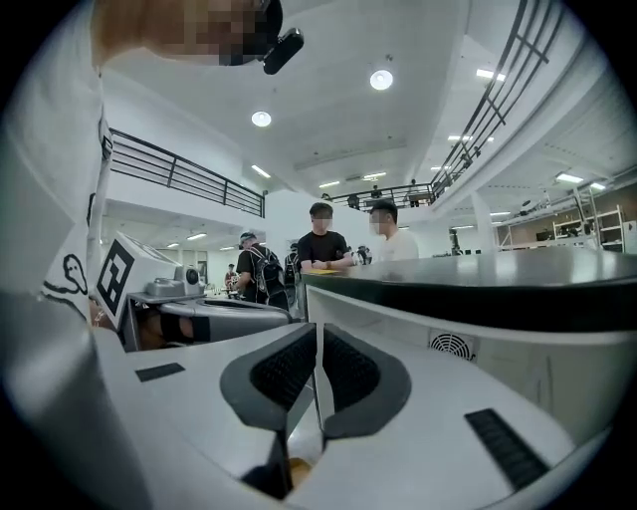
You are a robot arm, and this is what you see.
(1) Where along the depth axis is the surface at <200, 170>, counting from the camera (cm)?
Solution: 282.8 centimetres
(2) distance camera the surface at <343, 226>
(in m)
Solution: 3.819 metres
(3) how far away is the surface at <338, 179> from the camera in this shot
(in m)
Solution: 6.262 metres
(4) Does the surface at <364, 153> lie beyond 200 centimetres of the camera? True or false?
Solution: true
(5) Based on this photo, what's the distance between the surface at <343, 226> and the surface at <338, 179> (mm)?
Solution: 3519 millimetres
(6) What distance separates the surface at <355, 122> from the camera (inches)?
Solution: 139.5 inches
